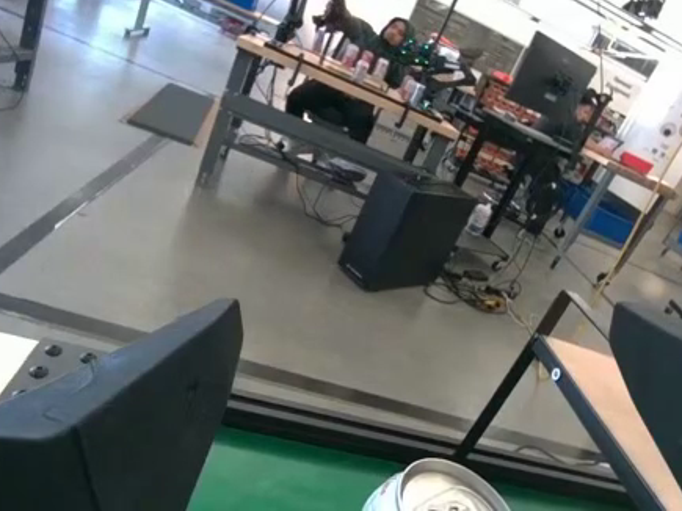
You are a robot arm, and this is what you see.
I need to line up with the canned beverage located at (438, 486). How far sideways in cm? Roughly is fine. Write numbers in words.
=> right three centimetres
